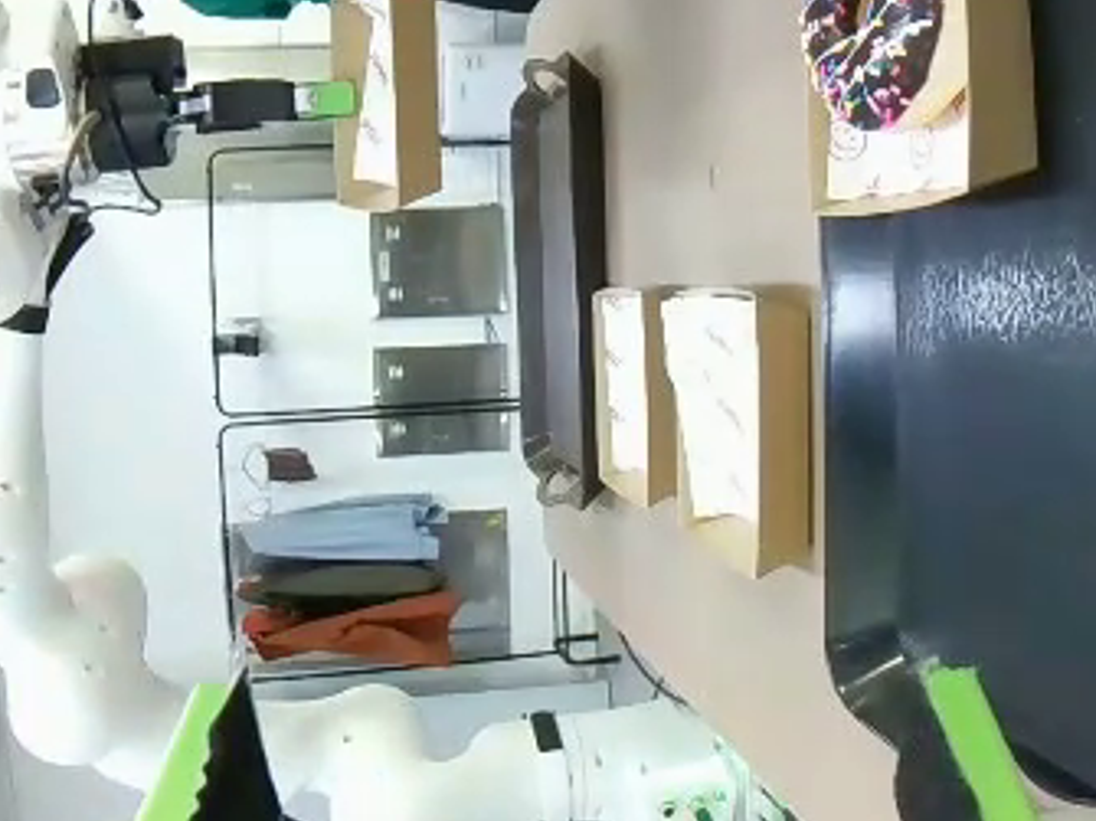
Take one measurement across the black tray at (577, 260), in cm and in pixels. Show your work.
True size ≈ 39.8 cm
Edges: (554, 64), (569, 502)
Apparent size = √((569 - 554)² + (502 - 64)²) = 438 px
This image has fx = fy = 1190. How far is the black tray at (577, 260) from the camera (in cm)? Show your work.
Distance from the camera = focal length × true size / apparent size = 1190 × 39.8 / 438 = 108.1 cm
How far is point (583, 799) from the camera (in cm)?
109.6
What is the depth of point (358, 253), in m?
4.55
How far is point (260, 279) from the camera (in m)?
4.49
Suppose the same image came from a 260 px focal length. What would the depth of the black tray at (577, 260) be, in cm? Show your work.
Distance from the camera = focal length × true size / apparent size = 260 × 39.8 / 438 = 23.6 cm
